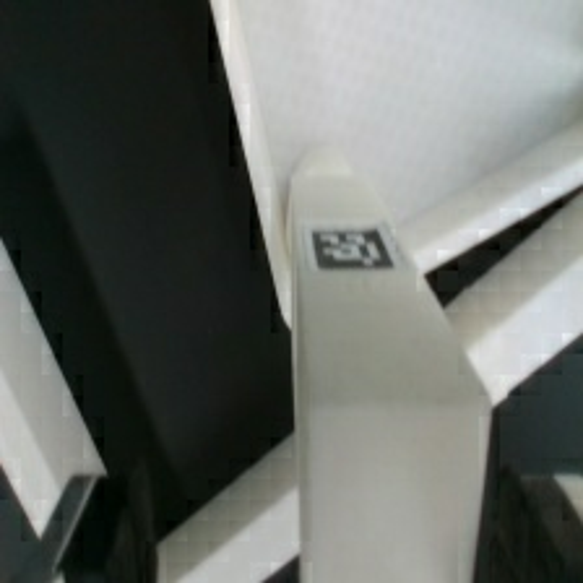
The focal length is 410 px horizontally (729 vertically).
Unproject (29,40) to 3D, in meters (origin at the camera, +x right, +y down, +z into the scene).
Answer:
(-0.123, -0.064, 0.190)

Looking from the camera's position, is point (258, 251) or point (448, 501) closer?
point (448, 501)

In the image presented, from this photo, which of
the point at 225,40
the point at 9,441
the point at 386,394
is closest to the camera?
the point at 386,394

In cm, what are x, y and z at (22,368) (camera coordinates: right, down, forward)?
(-13.2, 2.2, 19.9)

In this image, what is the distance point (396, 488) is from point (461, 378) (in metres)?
0.01

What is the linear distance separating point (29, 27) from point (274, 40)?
0.11 meters

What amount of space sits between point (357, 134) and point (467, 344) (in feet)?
0.24

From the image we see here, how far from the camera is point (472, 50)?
186 millimetres

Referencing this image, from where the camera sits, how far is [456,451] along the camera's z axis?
6.8 centimetres

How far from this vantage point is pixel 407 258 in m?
0.11

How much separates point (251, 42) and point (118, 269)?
0.309 ft

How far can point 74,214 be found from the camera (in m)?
0.21

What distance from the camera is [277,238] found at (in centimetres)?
17.6

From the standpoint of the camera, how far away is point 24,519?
9.47 inches

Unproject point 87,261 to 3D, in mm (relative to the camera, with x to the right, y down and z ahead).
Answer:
(-106, -7, 210)

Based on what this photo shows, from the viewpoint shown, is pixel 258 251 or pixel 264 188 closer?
pixel 264 188

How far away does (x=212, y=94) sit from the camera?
0.637 ft

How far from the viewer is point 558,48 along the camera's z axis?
186 millimetres

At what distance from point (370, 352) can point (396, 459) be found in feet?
0.04

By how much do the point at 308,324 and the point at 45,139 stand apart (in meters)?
0.17

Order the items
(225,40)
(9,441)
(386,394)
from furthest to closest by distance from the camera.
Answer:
1. (9,441)
2. (225,40)
3. (386,394)

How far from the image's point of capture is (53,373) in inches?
8.55

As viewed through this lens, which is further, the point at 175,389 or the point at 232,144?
the point at 175,389
